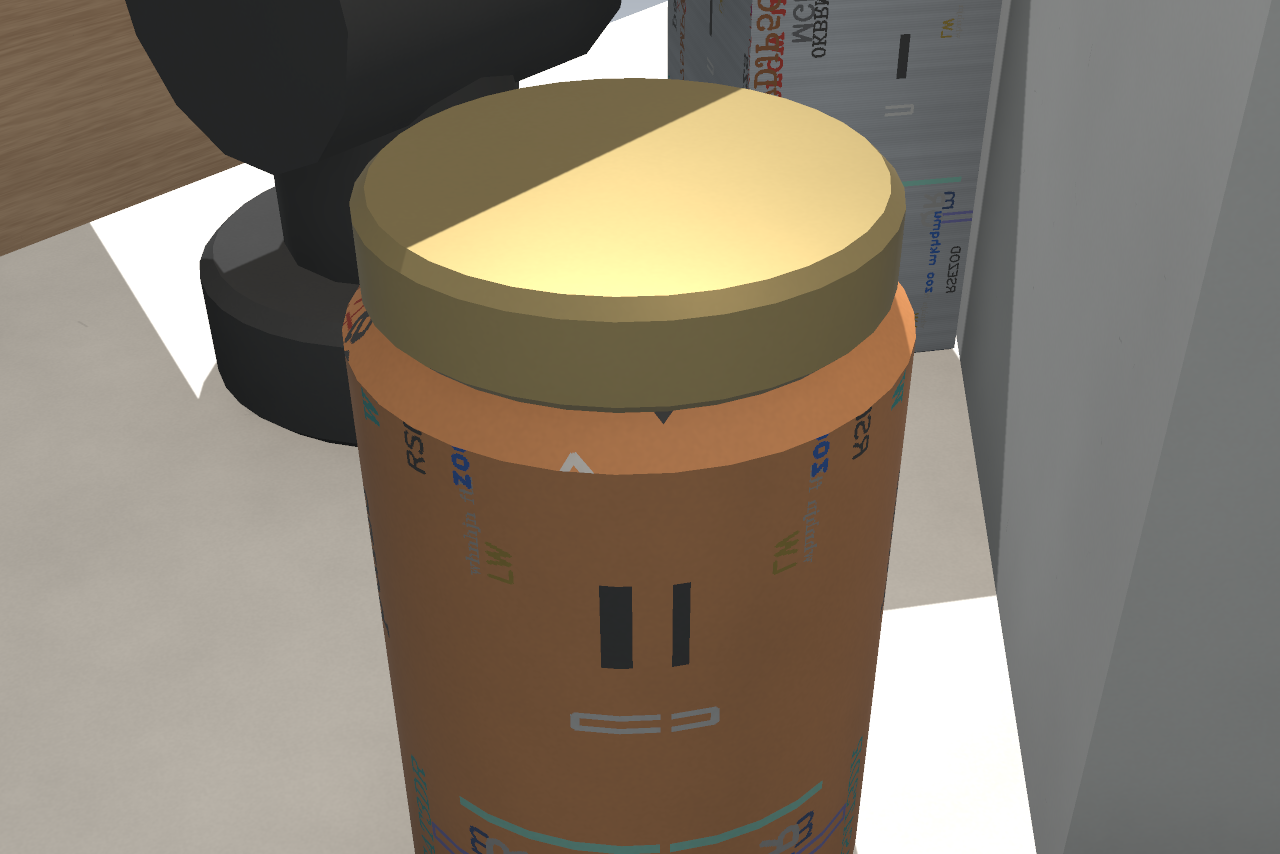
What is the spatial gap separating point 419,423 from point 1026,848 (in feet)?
0.468

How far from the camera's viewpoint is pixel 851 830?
8.97 inches

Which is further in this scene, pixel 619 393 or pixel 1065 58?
pixel 1065 58

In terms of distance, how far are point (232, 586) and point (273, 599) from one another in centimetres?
1.1

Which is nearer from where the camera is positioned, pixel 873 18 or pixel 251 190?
pixel 873 18

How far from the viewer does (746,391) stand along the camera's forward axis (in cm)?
16.1

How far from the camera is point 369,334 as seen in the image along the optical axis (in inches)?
7.10

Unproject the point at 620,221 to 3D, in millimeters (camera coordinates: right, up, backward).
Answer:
(-2, 24, -169)

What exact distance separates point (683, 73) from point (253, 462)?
0.533 feet

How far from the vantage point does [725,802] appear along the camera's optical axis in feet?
0.636

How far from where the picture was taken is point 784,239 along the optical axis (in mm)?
165

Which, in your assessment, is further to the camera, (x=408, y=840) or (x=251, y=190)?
(x=251, y=190)

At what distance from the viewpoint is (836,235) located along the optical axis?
16.5 cm

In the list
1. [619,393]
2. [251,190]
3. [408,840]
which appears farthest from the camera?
[251,190]

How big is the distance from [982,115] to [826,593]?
0.661ft

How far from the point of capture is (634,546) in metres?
0.166

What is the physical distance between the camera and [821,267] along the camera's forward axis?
0.525ft

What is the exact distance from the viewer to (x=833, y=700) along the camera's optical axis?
197mm

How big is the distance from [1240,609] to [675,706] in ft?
0.261

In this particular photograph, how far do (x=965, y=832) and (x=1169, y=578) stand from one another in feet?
0.255

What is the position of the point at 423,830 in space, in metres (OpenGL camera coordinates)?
(-0.034, -0.063, -0.221)

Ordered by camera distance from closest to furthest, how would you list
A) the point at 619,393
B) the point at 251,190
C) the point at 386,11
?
the point at 619,393 → the point at 386,11 → the point at 251,190

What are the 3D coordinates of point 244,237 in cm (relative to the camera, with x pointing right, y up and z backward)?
(-10.2, 4.9, -36.7)
